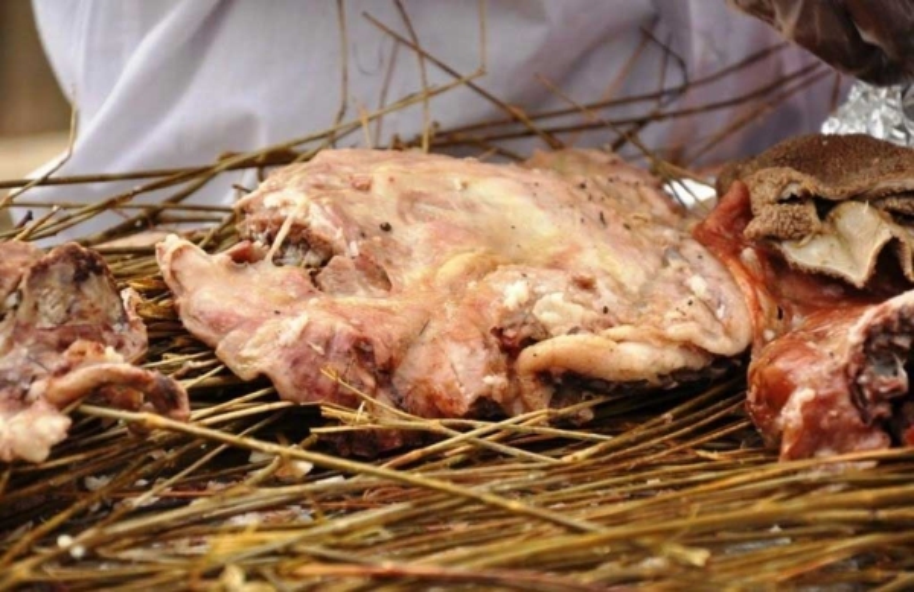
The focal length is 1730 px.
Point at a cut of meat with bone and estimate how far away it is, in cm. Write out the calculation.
Location: (460, 283)
Edges: (163, 274), (735, 288)
Span in pixels = sqrt((735 - 163)^2 + (288 - 274)^2) = 572 px
Actual span ≈ 33.0 cm
Distance = focal length * actual span / span in pixels = 1730 * 33.0 / 572 = 99.8 cm
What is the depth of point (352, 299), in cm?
97.6
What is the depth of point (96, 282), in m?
0.918
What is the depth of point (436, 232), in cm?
102.8
